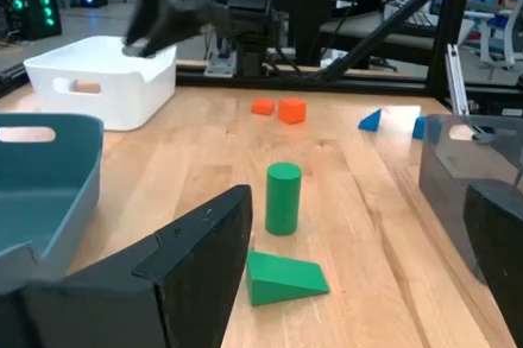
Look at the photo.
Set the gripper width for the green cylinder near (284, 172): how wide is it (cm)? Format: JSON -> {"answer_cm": 2.8}
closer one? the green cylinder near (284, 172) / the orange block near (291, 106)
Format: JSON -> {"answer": "green cylinder"}
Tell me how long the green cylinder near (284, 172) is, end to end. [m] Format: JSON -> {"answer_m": 0.064}
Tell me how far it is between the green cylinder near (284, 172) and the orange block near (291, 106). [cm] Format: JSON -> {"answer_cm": 25.4}
